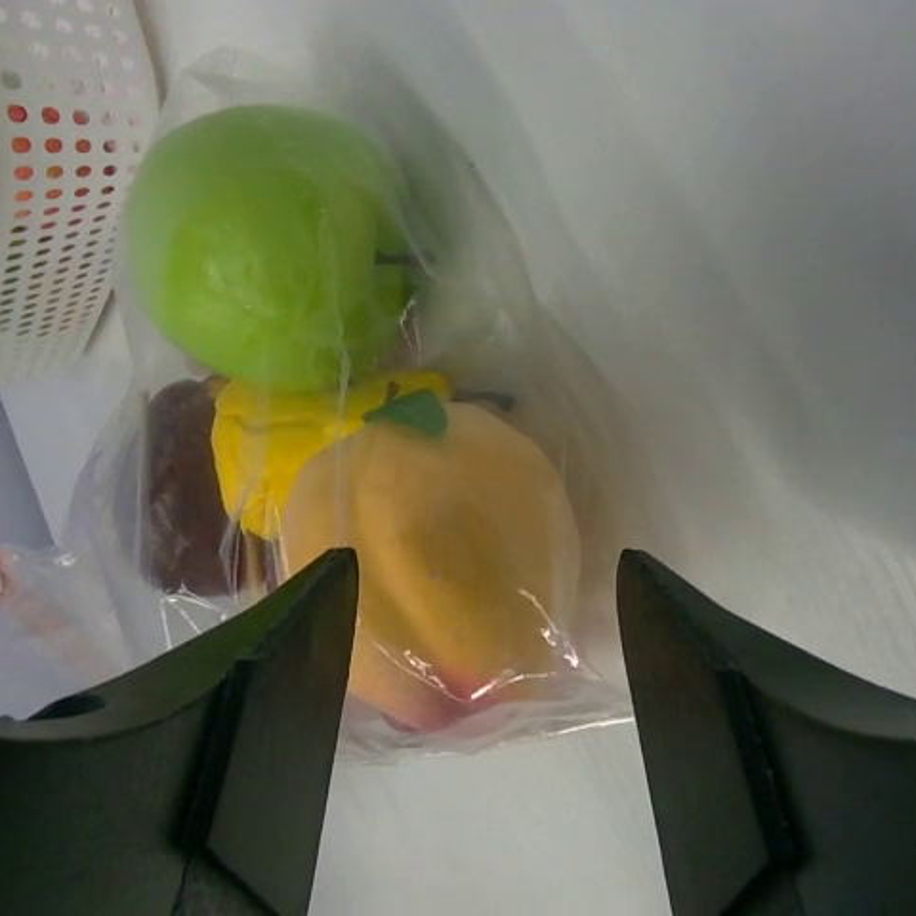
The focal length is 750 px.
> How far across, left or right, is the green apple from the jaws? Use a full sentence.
I need to move sideways to line up with the green apple, and the move is 51 mm left.
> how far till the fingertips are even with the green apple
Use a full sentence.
Ignoring sideways offset, the green apple is ahead of the fingertips along the gripper's axis by 73 mm.
